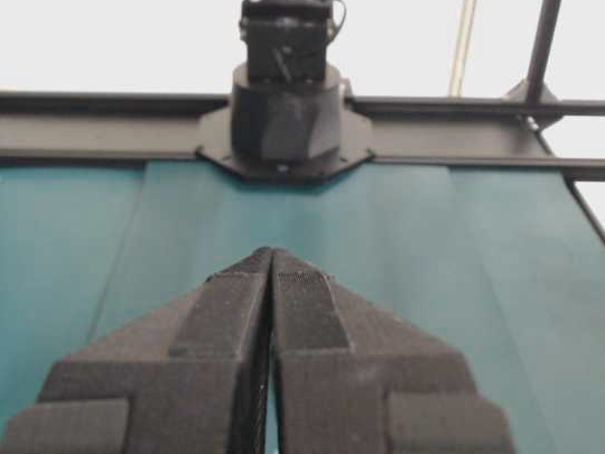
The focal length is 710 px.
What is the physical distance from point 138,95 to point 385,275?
412 mm

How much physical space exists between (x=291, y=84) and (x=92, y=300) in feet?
0.895

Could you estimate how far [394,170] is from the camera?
68.8 cm

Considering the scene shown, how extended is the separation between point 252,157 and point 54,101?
0.277 m

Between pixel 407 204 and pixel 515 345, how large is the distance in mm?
196

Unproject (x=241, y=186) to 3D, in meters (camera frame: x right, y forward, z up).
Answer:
(-0.056, 0.653, 0.037)

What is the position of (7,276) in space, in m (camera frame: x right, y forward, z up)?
(-0.220, 0.527, -0.037)

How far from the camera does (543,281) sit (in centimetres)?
53.0

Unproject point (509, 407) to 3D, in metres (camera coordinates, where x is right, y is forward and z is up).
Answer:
(0.121, 0.417, -0.105)

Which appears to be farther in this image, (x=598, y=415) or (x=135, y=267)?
(x=135, y=267)

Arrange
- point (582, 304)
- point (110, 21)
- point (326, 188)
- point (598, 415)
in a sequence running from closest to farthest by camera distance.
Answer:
1. point (598, 415)
2. point (582, 304)
3. point (326, 188)
4. point (110, 21)

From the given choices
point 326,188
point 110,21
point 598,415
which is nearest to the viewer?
point 598,415

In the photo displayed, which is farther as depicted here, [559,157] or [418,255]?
[559,157]

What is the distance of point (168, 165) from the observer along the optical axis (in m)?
0.688

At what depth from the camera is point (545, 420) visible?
0.408m

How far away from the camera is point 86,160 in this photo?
2.266 feet

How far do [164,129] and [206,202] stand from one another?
17.6cm

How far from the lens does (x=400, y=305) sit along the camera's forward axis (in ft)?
1.642

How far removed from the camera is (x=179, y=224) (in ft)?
1.944

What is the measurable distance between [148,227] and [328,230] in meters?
0.149

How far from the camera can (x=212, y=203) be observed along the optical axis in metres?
0.626

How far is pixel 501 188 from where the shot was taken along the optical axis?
2.163 ft

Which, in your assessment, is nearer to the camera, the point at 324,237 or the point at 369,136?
the point at 324,237
